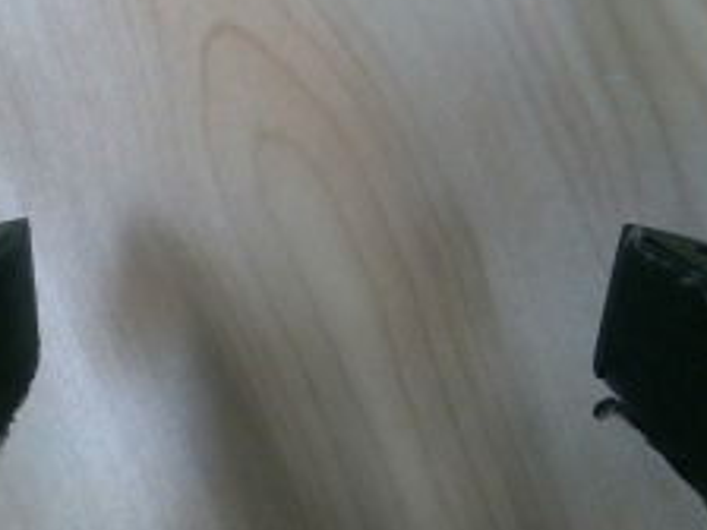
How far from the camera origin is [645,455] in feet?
0.43

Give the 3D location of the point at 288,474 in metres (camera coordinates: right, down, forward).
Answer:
(-0.012, 0.038, 0.126)

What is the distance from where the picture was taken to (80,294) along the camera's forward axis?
120 mm

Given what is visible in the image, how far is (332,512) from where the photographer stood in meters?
0.13

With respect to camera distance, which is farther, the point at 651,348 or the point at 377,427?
the point at 377,427

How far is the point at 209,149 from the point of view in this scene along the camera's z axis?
122 mm

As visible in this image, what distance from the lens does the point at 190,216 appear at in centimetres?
12.2

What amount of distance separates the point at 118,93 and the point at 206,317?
44 mm

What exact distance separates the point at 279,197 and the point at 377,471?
0.172 ft

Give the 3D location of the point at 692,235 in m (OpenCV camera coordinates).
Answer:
(0.059, -0.006, 0.131)

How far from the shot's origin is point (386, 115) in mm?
125

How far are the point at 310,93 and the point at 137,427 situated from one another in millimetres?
69

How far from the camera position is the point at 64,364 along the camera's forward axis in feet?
0.40

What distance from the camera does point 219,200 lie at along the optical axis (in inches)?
4.81

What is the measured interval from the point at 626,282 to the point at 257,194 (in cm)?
6.1

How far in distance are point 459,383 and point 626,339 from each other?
3.8 cm

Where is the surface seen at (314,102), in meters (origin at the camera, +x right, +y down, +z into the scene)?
(-0.007, -0.029, 0.123)

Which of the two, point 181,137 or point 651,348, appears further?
point 181,137

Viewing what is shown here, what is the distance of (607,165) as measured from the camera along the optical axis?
0.423 ft

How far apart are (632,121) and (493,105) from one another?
0.081 feet

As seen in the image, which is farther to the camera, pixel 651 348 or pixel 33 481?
pixel 33 481
